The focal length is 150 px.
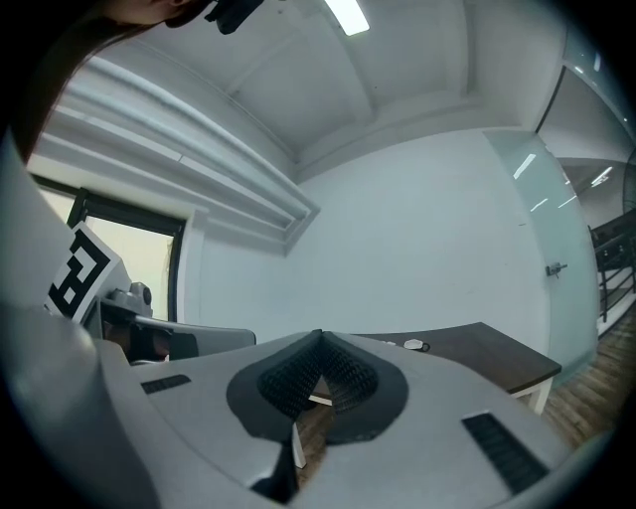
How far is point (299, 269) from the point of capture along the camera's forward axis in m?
1.792

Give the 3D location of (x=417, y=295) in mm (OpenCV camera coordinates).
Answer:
(830, 334, 1129)

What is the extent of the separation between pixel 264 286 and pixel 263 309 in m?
0.241

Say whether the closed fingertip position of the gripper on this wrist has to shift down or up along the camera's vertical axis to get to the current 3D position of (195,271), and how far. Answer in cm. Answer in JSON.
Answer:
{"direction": "down", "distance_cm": 6.9}

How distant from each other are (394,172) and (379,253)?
939mm

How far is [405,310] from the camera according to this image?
115.0 cm

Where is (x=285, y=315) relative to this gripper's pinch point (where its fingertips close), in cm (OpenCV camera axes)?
(-39.8, 64.1, 156.6)

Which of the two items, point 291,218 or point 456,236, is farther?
point 291,218

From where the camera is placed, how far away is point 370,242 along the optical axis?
143.5cm

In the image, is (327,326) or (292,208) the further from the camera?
(292,208)

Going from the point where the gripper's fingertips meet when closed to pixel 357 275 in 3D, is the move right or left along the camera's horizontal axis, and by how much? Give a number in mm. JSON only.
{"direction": "right", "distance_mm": 367}

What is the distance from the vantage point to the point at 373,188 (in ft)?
5.023

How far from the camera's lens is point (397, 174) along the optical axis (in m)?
1.416

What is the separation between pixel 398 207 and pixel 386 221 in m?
0.196

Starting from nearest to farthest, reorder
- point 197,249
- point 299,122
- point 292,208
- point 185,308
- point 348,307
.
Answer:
point 185,308
point 197,249
point 348,307
point 292,208
point 299,122

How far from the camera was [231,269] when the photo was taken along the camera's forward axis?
1.265m

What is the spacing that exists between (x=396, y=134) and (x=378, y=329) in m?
2.381

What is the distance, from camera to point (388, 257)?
1.319m

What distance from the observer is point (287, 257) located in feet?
6.317

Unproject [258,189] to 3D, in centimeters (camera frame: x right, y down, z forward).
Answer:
(-57.8, -63.3, 129.0)

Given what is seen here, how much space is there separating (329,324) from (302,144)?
2.908m

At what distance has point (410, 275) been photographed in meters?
1.190

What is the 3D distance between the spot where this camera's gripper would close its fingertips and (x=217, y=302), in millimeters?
1337

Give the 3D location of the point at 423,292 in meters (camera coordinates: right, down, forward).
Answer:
(0.875, 0.307, 1.109)

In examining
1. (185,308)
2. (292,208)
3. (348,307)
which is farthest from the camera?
(292,208)

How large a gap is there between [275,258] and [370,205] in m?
1.247

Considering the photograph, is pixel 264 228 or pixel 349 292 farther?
pixel 264 228
